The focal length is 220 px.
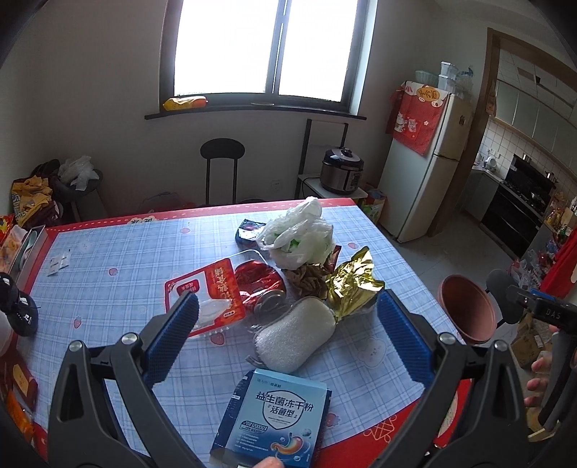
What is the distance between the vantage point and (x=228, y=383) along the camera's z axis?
11.03 inches

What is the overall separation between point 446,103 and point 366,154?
0.883m

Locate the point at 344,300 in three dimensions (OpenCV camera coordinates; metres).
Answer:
(0.101, 0.125, 0.380)

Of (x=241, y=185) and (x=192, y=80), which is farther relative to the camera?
(x=241, y=185)

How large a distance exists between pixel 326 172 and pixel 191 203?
919 millimetres

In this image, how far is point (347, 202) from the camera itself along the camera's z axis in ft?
2.507

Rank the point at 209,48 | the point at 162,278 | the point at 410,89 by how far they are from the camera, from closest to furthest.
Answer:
the point at 162,278, the point at 209,48, the point at 410,89

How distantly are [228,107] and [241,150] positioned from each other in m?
0.293

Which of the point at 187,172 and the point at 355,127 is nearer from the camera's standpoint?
the point at 187,172

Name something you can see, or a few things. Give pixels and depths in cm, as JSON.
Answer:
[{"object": "gold foil wrapper", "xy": [352, 283], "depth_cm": 39.1}, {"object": "tablecloth", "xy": [119, 266], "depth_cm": 41.3}, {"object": "shiny red wrapper", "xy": [258, 283], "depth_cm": 41.1}, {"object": "white foam sponge", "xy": [293, 333], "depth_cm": 33.5}, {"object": "red-and-white packet", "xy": [208, 292], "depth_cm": 34.3}, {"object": "white plastic bag", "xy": [302, 237], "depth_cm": 39.3}]

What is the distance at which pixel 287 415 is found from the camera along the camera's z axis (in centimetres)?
22.6

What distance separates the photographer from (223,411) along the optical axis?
0.790 ft

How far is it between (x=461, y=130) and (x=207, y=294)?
6.395 ft

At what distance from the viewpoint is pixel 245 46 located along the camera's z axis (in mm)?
1022

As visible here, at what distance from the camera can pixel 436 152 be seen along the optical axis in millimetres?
1298

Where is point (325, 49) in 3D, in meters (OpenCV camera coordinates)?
(0.279, -1.369, 1.231)

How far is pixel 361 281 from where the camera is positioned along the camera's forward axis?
370 mm

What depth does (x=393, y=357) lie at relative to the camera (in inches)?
13.25
